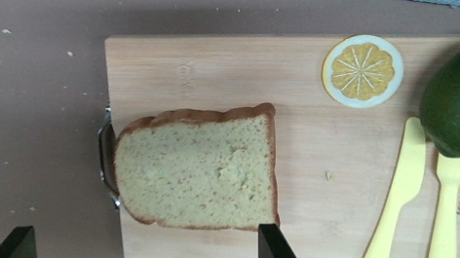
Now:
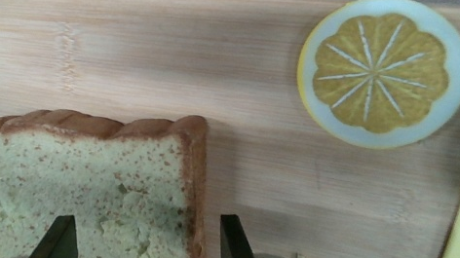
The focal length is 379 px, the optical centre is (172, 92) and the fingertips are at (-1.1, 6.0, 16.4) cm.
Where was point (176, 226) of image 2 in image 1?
[264, 164]
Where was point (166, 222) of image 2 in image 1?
[257, 163]
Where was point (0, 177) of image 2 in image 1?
[147, 155]
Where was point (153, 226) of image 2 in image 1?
[250, 167]
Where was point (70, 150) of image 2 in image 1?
[198, 131]
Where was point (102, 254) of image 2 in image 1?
[217, 190]
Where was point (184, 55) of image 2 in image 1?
[259, 71]
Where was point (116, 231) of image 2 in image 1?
[227, 174]
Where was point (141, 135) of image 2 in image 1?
[243, 117]
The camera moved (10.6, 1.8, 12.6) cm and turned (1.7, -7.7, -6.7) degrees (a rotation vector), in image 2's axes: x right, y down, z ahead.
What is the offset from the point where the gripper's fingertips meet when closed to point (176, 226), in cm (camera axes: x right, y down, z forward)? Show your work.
Same point in image 1: (264, 164)
Lens distortion: small
Corrected for the turn = (264, 164) rotated by (-1.7, 7.7, 6.7) degrees = (310, 193)
Shift in x = 310 - 176 = 134 px
Pixels from centre = 310 - 172 = 138 px
Depth = (focal length × move right - pixels from centre × move ahead) / shift = (379 × 10.6 - 138 × 12.6) / 134 = (4017.4 - 1738.8) / 134 = 2278.6 / 134 = 17.0 cm
Right of the camera = (x - centre x) × depth / focal length = (176 - 172) × 17.0 / 379 = 0.2 cm
Down from the camera = (y - centre y) × depth / focal length = (226 - 92) × 17.0 / 379 = 6.0 cm
From the fingertips = (right, down, depth) - fingertips = (0.2, 6.0, 17.0) - (-1.1, 6.0, 16.4) = (1.3, 0.0, 0.6) cm
Between the fingers? maybe
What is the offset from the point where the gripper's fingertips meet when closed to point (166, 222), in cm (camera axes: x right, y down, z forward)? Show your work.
Same point in image 1: (257, 163)
Lens distortion: small
Corrected for the turn = (257, 163) rotated by (-1.7, 7.7, 6.7) degrees = (303, 191)
Shift in x = 303 - 166 = 137 px
Pixels from centre = 303 - 172 = 131 px
Depth = (focal length × move right - pixels from centre × move ahead) / shift = (379 × 10.6 - 131 × 12.6) / 137 = (4017.4 - 1650.6) / 137 = 2366.8 / 137 = 17.3 cm
Right of the camera = (x - centre x) × depth / focal length = (166 - 172) × 17.3 / 379 = -0.3 cm
Down from the camera = (y - centre y) × depth / focal length = (222 - 92) × 17.3 / 379 = 5.9 cm
From the fingertips = (right, down, depth) - fingertips = (-0.3, 5.9, 17.3) - (-1.1, 6.0, 16.4) = (0.8, -0.1, 0.9) cm
Between the fingers? maybe
